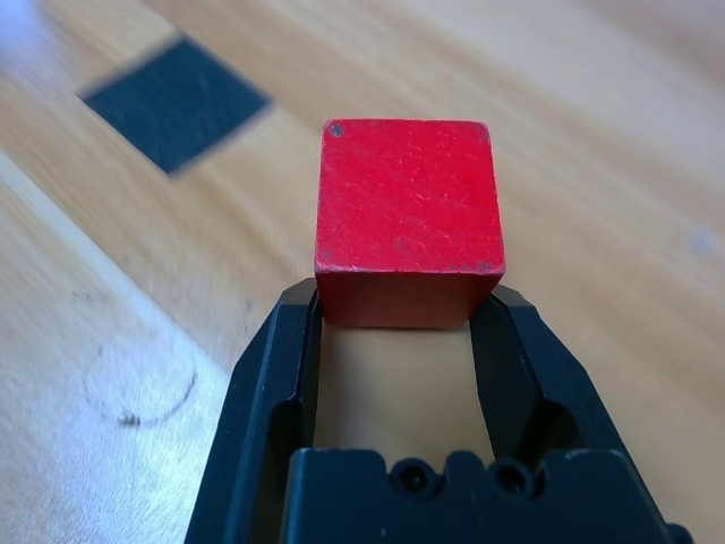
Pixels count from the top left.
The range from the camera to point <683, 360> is 134 mm.
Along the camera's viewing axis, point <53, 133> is 164 mm out.
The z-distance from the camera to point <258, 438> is 72 mm.
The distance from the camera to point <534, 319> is 100 mm.
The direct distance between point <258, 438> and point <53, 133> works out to 154 mm.
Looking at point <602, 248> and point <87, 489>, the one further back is point <602, 248>.
